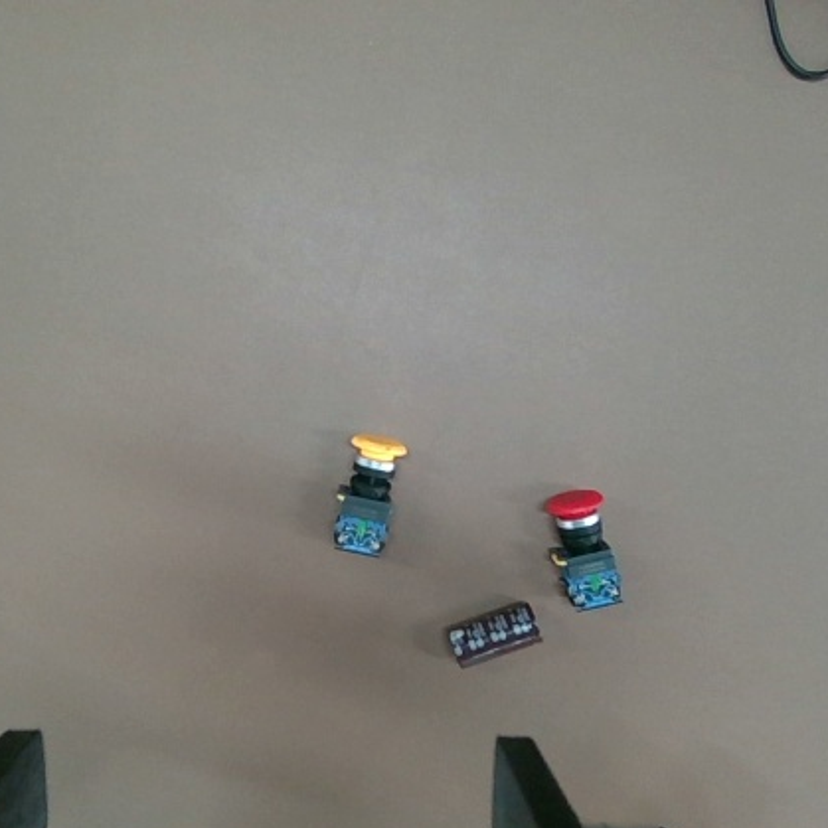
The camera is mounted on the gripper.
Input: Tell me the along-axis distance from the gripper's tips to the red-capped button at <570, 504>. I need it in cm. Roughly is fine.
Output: 36 cm
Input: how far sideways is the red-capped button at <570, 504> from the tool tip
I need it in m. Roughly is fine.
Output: 0.18 m to the right
